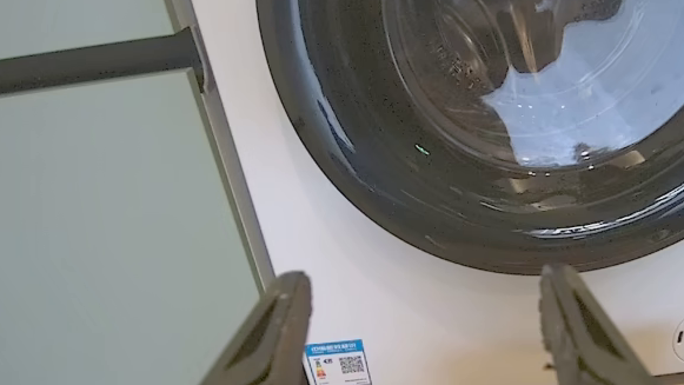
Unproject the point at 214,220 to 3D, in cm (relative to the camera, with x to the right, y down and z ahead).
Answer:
(-12.3, 2.9, 60.1)

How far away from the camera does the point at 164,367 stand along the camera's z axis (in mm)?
712

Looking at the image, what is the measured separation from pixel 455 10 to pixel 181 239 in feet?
1.151

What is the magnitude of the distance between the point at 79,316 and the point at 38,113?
0.781 ft

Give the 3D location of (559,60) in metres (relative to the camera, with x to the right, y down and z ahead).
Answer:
(0.194, -0.119, 0.498)

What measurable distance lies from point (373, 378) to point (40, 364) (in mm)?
386

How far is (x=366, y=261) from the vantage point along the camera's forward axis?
23.54 inches

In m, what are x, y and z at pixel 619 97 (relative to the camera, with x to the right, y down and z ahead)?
(0.255, -0.089, 0.503)

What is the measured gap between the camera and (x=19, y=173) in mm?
591

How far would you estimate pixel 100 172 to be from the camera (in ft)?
1.915

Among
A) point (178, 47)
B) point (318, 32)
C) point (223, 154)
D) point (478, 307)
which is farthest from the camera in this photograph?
point (478, 307)

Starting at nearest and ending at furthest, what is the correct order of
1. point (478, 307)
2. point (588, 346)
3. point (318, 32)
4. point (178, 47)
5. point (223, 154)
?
point (588, 346)
point (318, 32)
point (178, 47)
point (223, 154)
point (478, 307)

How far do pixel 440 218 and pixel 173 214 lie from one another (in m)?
0.263

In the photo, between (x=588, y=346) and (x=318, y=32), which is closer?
(x=588, y=346)

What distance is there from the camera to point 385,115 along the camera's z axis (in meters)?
0.511

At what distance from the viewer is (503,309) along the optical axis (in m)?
0.613

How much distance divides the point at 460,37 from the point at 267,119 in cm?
18.5

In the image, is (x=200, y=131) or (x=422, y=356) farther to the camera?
(x=422, y=356)

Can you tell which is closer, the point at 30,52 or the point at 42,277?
the point at 30,52

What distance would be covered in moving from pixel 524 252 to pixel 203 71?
33.3 centimetres

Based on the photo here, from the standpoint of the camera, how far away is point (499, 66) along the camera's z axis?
50.6cm

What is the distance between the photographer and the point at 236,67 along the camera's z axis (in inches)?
20.11

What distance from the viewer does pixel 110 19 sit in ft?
1.673
